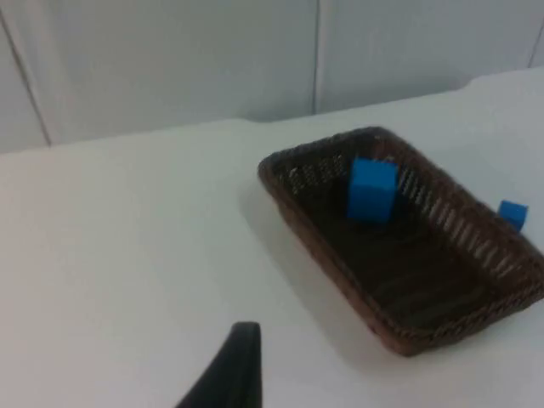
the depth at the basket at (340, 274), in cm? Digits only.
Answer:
48.9
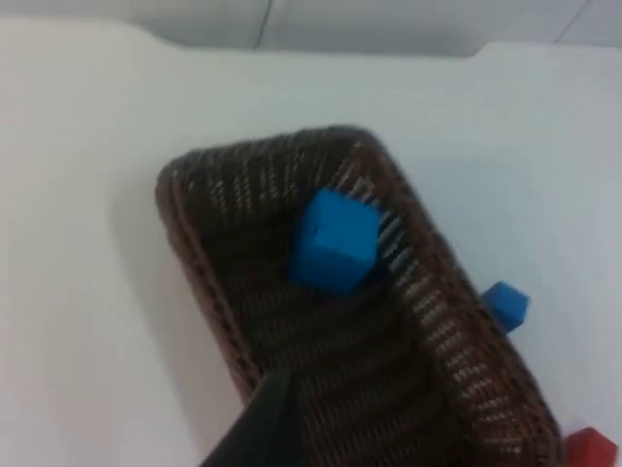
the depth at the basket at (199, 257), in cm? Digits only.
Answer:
36.6
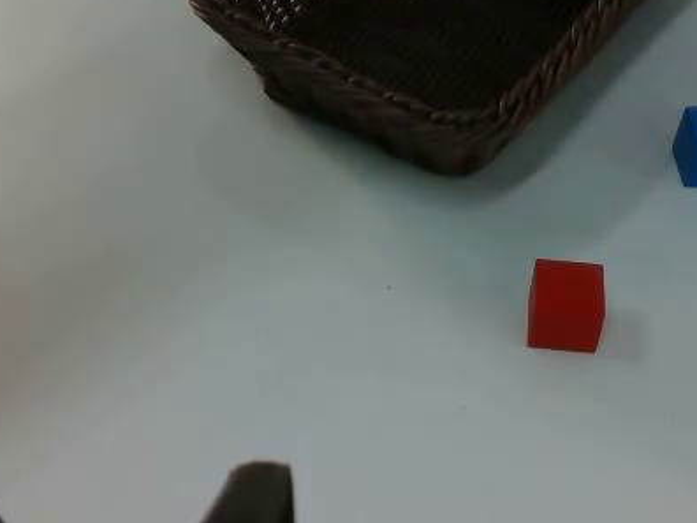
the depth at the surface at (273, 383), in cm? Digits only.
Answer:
46.2
